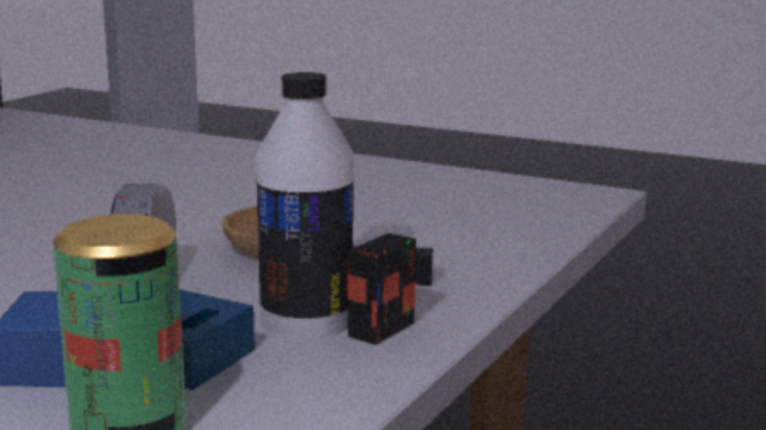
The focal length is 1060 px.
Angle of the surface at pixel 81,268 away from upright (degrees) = 0
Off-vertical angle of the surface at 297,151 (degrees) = 30
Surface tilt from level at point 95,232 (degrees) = 0
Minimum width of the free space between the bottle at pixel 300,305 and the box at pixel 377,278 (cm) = 0.8
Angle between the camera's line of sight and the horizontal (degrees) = 17
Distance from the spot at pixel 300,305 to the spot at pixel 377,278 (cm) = 5.8
